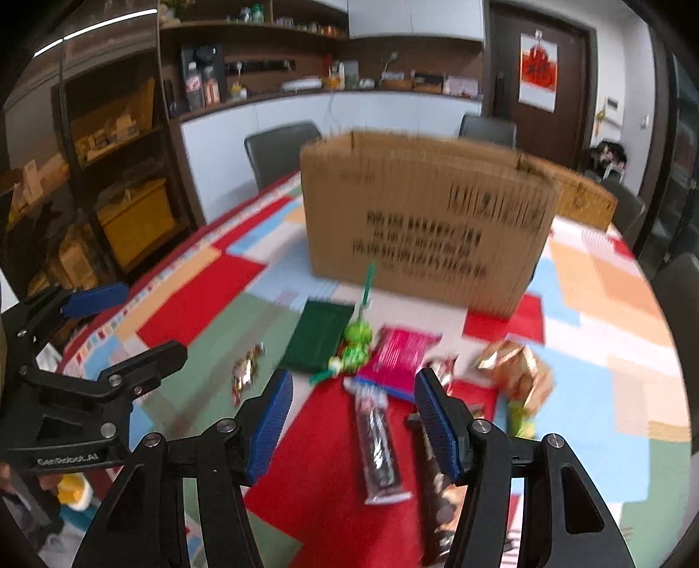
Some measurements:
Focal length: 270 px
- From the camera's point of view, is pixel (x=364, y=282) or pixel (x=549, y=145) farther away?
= pixel (x=549, y=145)
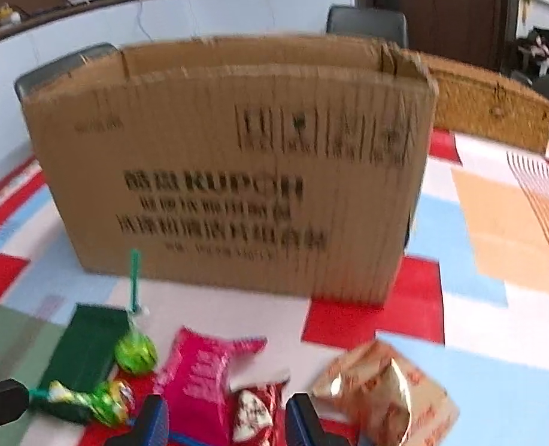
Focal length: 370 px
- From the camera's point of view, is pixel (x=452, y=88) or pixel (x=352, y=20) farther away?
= pixel (x=352, y=20)
